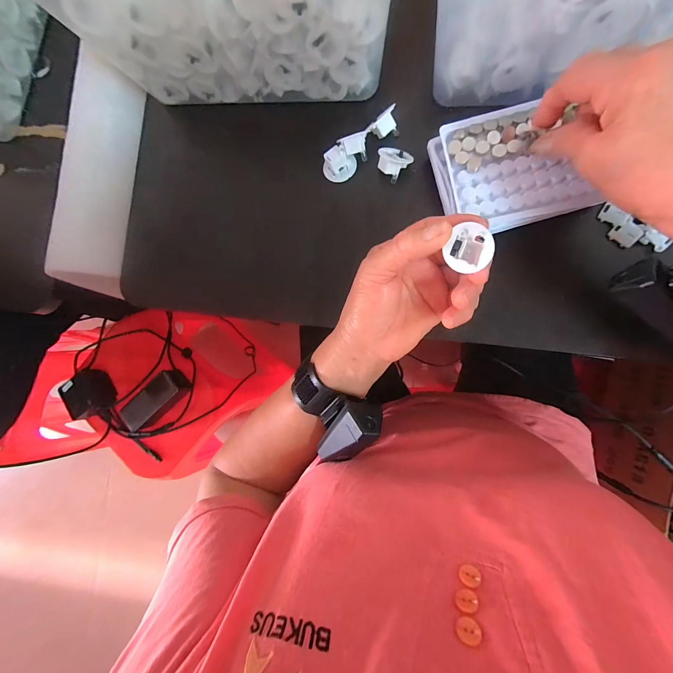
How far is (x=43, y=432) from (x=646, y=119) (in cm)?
108.9

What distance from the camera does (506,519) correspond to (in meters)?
0.205

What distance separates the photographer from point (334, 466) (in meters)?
0.270

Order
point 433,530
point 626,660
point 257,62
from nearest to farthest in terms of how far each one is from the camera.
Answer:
point 626,660 → point 433,530 → point 257,62

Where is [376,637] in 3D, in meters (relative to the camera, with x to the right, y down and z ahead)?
(0.021, 0.160, 0.159)

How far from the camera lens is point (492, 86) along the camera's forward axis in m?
0.261

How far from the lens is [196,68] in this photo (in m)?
0.285

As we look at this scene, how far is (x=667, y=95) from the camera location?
154mm

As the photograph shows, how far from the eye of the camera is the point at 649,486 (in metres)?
0.403

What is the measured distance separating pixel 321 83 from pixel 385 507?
15.17 inches

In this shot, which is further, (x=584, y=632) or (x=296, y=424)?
(x=296, y=424)

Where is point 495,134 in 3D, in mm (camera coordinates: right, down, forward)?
(133, -169, 250)

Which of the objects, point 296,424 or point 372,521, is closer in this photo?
point 372,521

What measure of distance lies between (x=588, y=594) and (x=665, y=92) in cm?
26.6

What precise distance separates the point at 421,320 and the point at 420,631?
0.634 feet

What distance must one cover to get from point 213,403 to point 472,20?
0.649 m

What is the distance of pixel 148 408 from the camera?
0.576m

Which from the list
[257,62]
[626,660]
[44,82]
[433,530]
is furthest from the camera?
[44,82]

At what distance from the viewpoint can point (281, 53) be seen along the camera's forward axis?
26.4cm

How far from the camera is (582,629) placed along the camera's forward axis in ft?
0.491

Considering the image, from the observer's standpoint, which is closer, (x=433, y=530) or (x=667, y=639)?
(x=667, y=639)

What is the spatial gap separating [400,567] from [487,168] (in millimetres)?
307

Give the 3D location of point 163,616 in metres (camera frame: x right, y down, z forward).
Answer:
(-0.112, 0.182, 0.195)
